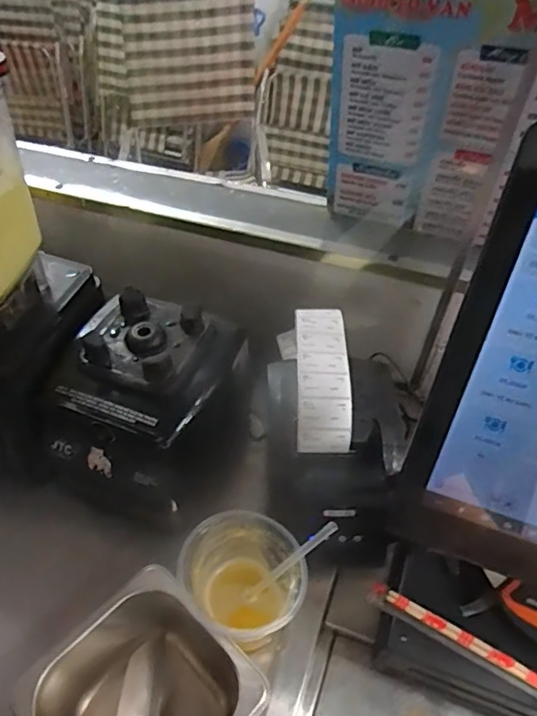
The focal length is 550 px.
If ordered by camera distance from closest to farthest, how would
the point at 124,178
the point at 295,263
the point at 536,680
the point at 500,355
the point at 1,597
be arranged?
the point at 500,355
the point at 536,680
the point at 1,597
the point at 295,263
the point at 124,178

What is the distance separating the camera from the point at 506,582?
477 mm

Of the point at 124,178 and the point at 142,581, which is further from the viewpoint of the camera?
the point at 124,178

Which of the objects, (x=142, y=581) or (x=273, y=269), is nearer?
(x=142, y=581)

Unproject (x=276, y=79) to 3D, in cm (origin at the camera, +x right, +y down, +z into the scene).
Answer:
(2.1, -114.8, 235.4)

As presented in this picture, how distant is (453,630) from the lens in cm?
49.9

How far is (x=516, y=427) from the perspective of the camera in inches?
12.67

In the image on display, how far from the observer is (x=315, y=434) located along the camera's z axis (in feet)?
1.849

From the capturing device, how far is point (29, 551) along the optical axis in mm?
617

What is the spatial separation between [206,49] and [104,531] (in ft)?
6.403

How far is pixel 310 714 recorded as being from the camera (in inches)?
21.13

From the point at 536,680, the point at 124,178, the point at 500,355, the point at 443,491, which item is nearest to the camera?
the point at 500,355

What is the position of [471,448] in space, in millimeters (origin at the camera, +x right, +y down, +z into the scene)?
(119, 54, 333)

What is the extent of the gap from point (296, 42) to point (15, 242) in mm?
2108

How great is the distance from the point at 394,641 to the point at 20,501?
18.47 inches

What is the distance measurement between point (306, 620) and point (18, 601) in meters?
0.318

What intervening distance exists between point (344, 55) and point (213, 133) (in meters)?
2.272

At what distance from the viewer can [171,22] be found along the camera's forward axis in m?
1.971

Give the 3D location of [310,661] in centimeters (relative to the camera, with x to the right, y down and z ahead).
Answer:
(4.3, 31.8, 56.1)

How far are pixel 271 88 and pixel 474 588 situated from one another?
7.596 feet

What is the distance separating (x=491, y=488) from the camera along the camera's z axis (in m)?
0.337

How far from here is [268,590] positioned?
0.534m

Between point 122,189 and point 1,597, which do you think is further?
point 122,189
